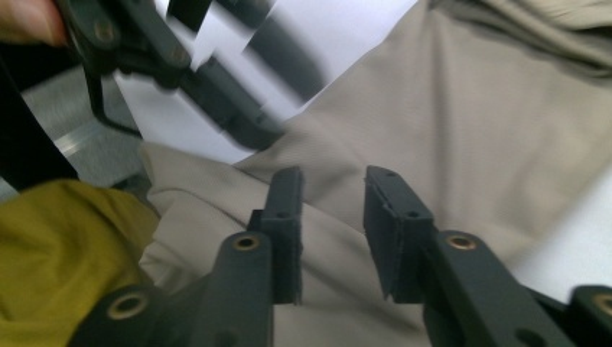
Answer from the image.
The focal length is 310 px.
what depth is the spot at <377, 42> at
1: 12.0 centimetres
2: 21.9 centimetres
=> 2
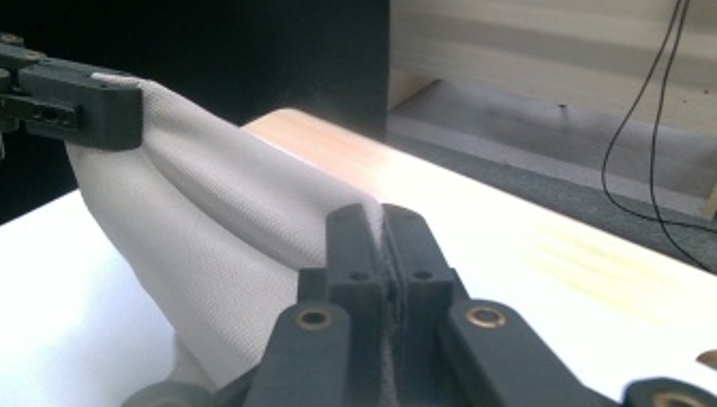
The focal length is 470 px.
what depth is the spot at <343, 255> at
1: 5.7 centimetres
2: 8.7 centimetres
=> 2
